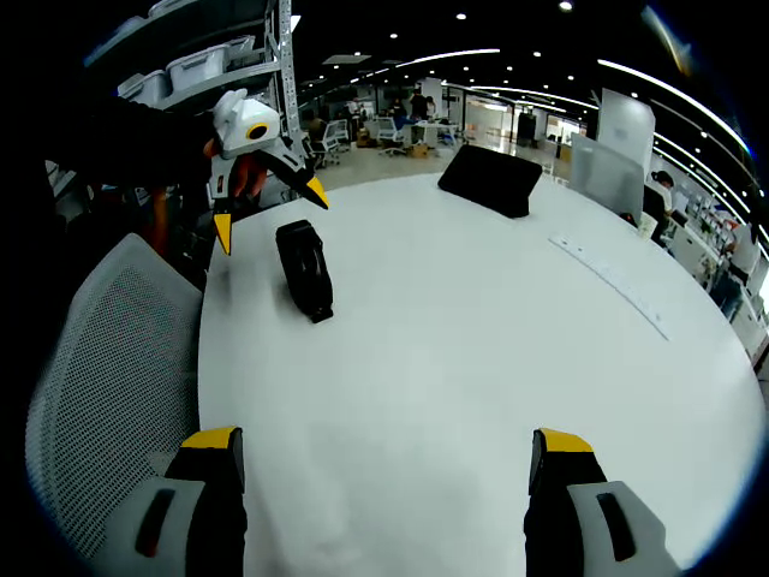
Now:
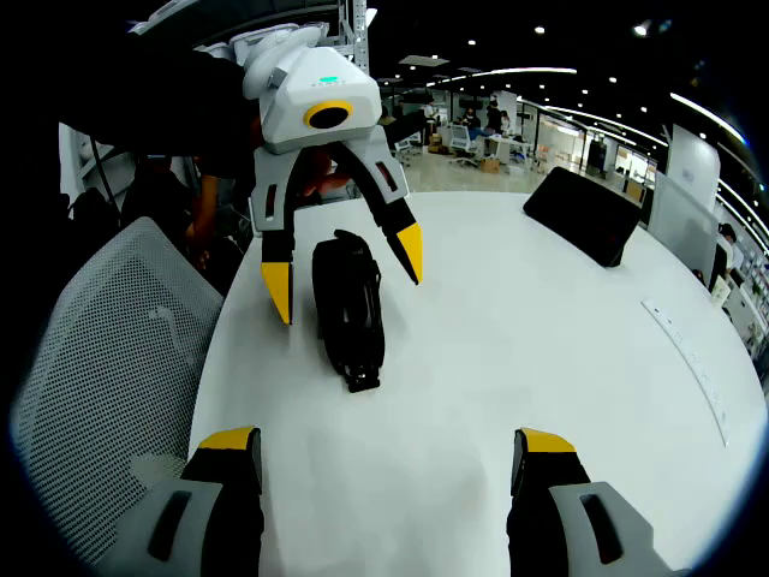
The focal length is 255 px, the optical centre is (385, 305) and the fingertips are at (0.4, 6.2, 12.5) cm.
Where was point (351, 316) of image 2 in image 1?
[307, 265]
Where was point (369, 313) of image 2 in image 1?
[318, 265]
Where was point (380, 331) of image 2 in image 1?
[329, 275]
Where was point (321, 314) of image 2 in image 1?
[287, 274]
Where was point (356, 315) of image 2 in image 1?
[313, 266]
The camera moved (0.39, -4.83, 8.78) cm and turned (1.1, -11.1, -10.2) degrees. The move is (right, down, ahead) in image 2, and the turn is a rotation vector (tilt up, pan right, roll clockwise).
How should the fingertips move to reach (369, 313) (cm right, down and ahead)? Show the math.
Match in image 1: (318, 265)
Lens distortion: small
Without the rotation = (318, 265) rotated by (-1.1, 11.1, 10.2) degrees = (376, 264)
Parallax in y = 264 - 313 = -49 px
Pixels from centre = 264 - 305 = -41 px
Depth = (focal length * move down - pixels from centre * move ahead) / parallax = (255 * (-4.83) - (-41) * 8.78) / (-49) = (-1231.65 - (-359.98)) / (-49) = -871.67 / (-49) = 17.8 cm
Right of the camera = (x - centre x) * depth / focal length = (369 - 385) * 17.8 / 255 = -1.1 cm
Down from the camera = (y - centre y) * depth / focal length = (313 - 305) * 17.8 / 255 = 0.6 cm
Offset = (right, down, depth) - fingertips = (-1.1, 0.6, 17.8) - (0.4, 6.2, 12.5) = (-1.5, -5.6, 5.3) cm
Would closing now pinch that exact spot? no
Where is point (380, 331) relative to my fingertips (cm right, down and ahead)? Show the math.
Match in image 1: (329, 275)
Lens distortion: small
Without the rotation = (329, 275) rotated by (-1.1, 11.1, 10.2) degrees = (385, 276)
Parallax in y = 276 - 331 = -55 px
Pixels from centre = 276 - 305 = -29 px
Depth = (focal length * move down - pixels from centre * move ahead) / parallax = (255 * (-4.83) - (-29) * 8.78) / (-55) = (-1231.65 - (-254.62)) / (-55) = -977.03 / (-55) = 17.8 cm
Right of the camera = (x - centre x) * depth / focal length = (380 - 385) * 17.8 / 255 = -0.3 cm
Down from the camera = (y - centre y) * depth / focal length = (331 - 305) * 17.8 / 255 = 1.8 cm
Offset = (right, down, depth) - fingertips = (-0.3, 1.8, 17.8) - (0.4, 6.2, 12.5) = (-0.7, -4.4, 5.3) cm
Would closing now pinch that exact spot? no
